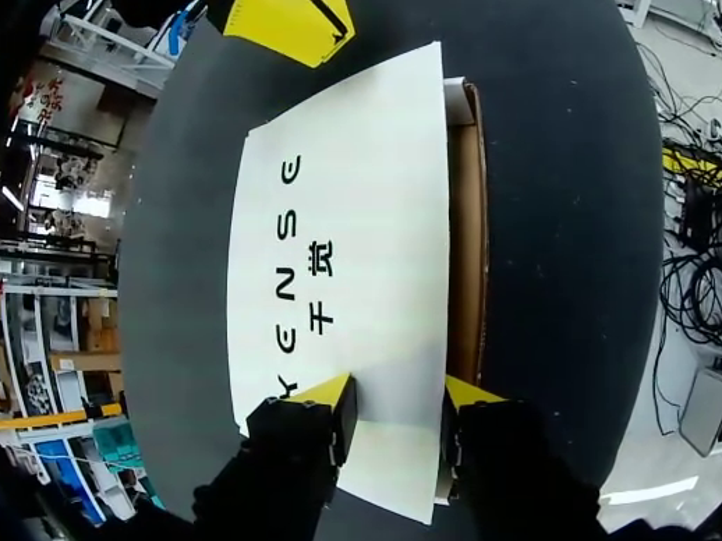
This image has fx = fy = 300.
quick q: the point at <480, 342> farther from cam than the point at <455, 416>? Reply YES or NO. YES.
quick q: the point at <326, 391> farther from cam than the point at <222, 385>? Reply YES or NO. NO.
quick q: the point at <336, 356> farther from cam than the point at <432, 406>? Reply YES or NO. YES.
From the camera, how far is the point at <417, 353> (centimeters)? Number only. 9.1
